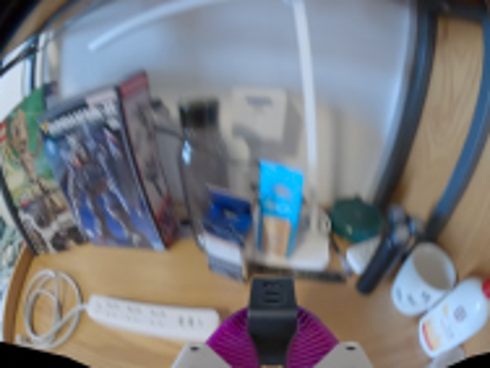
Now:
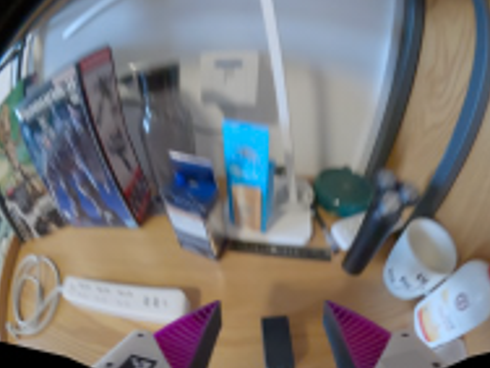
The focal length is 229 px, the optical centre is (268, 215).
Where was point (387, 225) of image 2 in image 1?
[397, 252]
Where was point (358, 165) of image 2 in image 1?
[367, 194]
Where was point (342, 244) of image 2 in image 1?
[356, 267]
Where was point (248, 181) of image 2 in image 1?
[280, 214]
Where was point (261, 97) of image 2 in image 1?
[287, 134]
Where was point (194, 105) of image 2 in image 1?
[220, 136]
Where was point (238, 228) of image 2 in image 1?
[264, 254]
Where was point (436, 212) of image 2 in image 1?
[438, 237]
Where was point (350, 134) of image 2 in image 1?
[361, 166]
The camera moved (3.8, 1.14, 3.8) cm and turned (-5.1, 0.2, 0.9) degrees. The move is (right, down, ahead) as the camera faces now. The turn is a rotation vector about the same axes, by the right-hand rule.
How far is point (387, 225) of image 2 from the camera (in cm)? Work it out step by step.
Match in image 1: (397, 252)
Lens distortion: too large to triangulate
Depth by eye ≈ 23.1 cm
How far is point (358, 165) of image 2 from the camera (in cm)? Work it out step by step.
Match in image 1: (367, 194)
Lens distortion: too large to triangulate
Depth by eye ≈ 48.7 cm
